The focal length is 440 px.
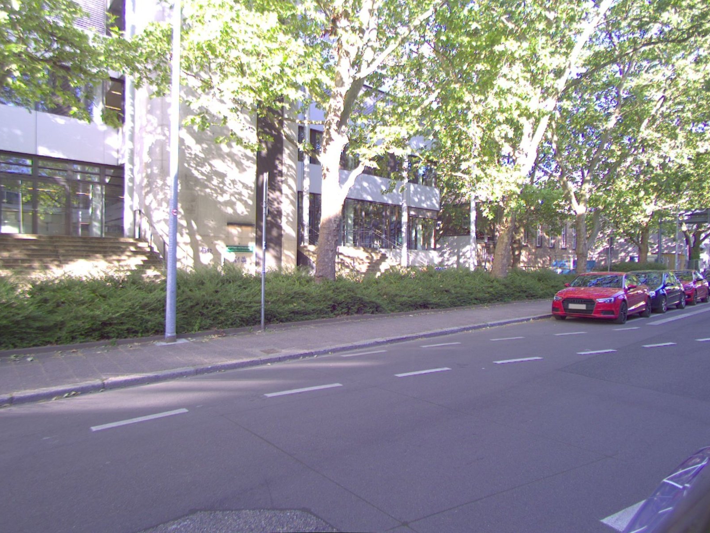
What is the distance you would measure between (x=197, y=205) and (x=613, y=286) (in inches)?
552

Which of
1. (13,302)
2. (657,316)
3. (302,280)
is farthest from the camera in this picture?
(657,316)

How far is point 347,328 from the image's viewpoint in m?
9.86

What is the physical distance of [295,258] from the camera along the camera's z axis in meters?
20.1

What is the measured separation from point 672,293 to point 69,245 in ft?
67.8

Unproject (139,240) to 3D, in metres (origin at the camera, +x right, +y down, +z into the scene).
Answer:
(-7.98, -0.92, 15.73)

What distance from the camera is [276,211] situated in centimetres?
1892

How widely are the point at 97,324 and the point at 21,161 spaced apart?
60.7 ft

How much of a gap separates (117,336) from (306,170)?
15.1 m

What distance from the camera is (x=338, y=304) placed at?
36.3 ft

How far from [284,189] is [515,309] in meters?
10.5

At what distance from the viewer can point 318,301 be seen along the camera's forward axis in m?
10.6

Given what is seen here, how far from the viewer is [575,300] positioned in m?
13.0

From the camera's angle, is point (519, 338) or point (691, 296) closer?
point (519, 338)

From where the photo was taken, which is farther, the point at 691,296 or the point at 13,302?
the point at 691,296

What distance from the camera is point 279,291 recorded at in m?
10.4

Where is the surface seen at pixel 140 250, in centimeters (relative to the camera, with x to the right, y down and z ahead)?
(-747, -53, 1483)

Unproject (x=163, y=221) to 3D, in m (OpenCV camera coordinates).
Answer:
(-7.15, -1.60, 16.01)

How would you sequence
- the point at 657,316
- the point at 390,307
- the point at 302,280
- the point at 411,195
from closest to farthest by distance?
the point at 302,280 → the point at 390,307 → the point at 657,316 → the point at 411,195

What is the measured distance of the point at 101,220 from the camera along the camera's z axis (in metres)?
18.6

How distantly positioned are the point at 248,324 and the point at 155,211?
9.19m

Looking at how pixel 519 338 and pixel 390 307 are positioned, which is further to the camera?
pixel 390 307

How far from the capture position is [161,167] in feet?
52.4
